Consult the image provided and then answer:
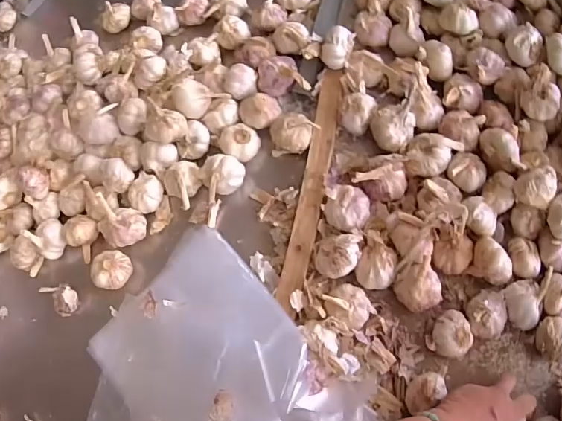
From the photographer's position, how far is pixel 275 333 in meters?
0.47

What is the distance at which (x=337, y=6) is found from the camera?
630 mm

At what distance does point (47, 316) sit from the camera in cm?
57.9

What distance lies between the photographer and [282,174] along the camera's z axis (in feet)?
1.94

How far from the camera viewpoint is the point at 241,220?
1.896 ft

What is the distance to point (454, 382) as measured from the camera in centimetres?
47.3

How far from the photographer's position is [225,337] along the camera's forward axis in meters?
0.48

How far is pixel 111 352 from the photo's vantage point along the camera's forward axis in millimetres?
533

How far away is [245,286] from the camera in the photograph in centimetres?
50.7

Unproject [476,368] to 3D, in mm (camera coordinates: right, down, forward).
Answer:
(236, 168, 474)
